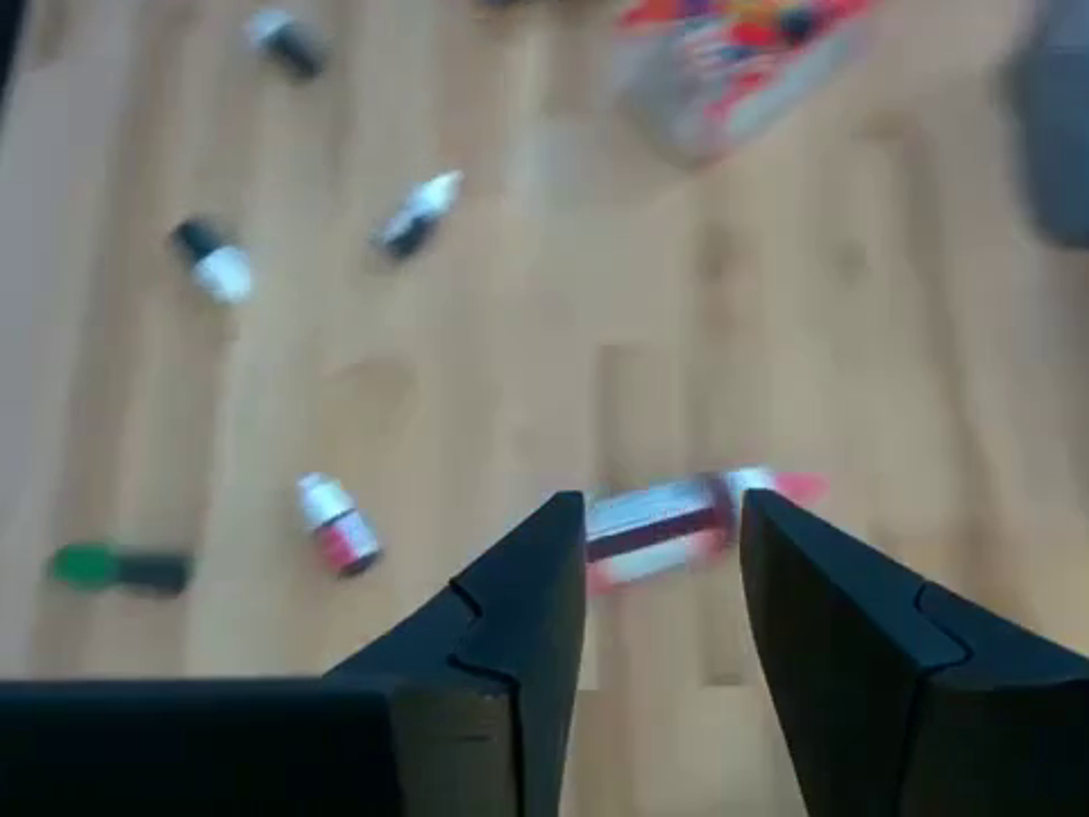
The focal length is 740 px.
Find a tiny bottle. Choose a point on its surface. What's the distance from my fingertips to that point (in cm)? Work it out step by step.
Where the fingertips would meet: pixel (677, 529), depth: about 10.9 cm
Tiny bottle: pixel (336, 525), depth: about 31.1 cm
Ahead = object depth - fingertip depth = 31.1 - 10.9 = 20.2 cm
Right of the fingertips: about -12.4 cm
Down from the fingertips: about 3.3 cm
Straight-line distance = sqrt(ahead^2 + right^2 + down^2) = sqrt(20.2^2 + (-12.4)^2 + 3.3^2) = 23.9 cm
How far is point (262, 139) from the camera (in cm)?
38.4
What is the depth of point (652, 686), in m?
0.308
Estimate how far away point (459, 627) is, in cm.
6.6
